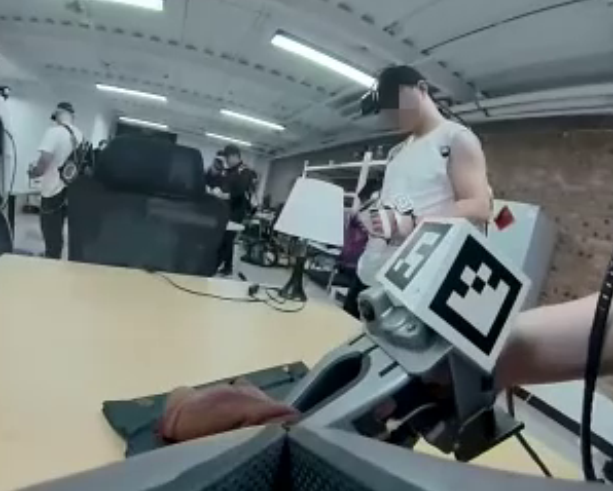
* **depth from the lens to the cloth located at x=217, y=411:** 0.6 ft.
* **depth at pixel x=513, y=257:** 7.1 ft.
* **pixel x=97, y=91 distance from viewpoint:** 15.0 ft.
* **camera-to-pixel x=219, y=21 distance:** 9.6 ft.
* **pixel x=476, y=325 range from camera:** 0.5 ft.
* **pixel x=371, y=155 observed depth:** 14.0 ft.
